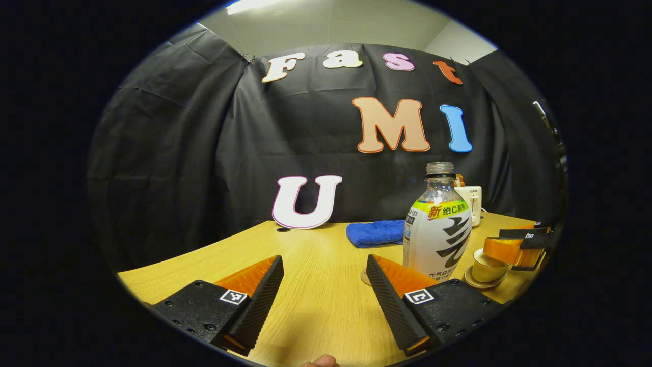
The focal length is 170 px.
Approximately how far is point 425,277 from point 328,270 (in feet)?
0.780

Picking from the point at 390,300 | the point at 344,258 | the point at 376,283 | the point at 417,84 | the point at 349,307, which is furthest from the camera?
the point at 417,84

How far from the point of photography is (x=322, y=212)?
631mm

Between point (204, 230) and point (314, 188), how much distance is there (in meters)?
0.649

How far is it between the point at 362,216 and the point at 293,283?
53.2cm

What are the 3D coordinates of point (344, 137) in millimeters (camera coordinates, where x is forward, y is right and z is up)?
(753, 92, 267)

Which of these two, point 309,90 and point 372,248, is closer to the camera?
point 372,248

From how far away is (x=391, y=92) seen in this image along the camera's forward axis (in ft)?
2.337

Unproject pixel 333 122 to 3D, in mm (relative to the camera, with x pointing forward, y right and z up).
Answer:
(759, 39, 360)

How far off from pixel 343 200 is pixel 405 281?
2.117 feet

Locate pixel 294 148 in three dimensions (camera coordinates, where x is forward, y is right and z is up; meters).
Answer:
(0.767, -0.151, 0.211)

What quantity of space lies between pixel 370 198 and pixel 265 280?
0.669 metres

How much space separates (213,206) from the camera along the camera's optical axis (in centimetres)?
73.8

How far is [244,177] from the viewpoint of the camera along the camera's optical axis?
29.84 inches

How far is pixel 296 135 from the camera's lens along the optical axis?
0.767 meters

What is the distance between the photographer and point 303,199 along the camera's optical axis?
0.755 metres

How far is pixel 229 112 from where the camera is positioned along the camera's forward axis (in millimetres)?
767

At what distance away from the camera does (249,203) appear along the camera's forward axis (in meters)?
0.754

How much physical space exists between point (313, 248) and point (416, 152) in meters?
0.654

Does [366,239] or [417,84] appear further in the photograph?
[417,84]

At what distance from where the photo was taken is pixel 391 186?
2.298 feet

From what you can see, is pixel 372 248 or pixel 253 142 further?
pixel 253 142

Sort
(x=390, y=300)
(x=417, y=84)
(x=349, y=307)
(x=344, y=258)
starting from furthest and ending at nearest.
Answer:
(x=417, y=84), (x=344, y=258), (x=349, y=307), (x=390, y=300)
